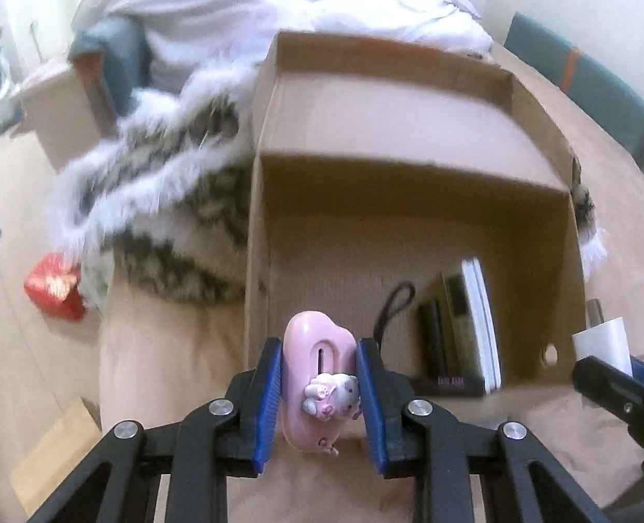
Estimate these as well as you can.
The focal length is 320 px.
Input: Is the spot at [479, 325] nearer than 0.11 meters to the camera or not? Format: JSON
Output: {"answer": false}
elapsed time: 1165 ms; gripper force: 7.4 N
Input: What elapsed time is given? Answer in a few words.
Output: 1165 ms
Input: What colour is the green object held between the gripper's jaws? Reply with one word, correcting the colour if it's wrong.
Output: Pink
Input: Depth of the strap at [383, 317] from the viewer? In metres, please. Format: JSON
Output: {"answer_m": 0.293}
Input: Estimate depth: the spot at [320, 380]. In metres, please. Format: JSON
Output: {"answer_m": 0.104}
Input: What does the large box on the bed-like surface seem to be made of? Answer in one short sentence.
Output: It seems to be made of brown cardboard.
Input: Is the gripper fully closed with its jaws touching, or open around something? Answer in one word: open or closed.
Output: Open
